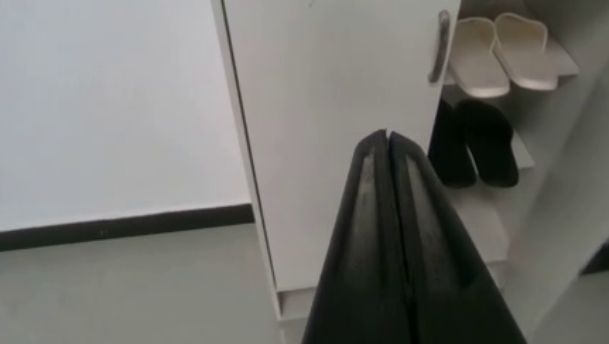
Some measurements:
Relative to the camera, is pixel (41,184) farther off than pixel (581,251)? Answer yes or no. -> Yes.
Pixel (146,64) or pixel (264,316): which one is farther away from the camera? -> That would be pixel (264,316).
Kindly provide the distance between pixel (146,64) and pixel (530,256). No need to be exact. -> About 0.78 m apart.
